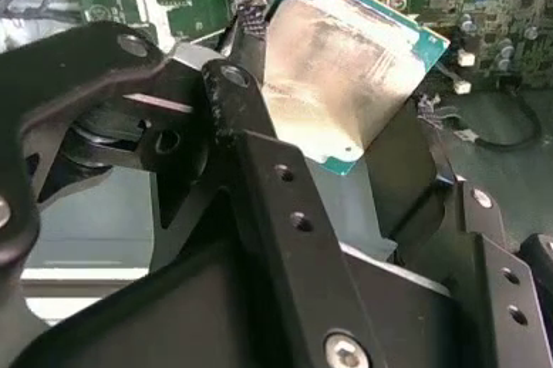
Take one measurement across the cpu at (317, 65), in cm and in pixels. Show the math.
True span ≈ 4.0 cm
Edges: (265, 36), (397, 109)
Apparent span = √((397 − 265)² + (109 − 36)²) = 151 px
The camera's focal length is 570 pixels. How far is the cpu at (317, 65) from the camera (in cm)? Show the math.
Depth = focal length × true span / apparent span = 570 × 4.0 / 151 = 15.1 cm
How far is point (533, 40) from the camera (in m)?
0.342
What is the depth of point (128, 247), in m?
0.261
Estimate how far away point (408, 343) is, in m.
0.077
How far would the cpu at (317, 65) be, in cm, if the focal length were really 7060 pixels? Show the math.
Depth = focal length × true span / apparent span = 7060 × 4.0 / 151 = 187.0 cm
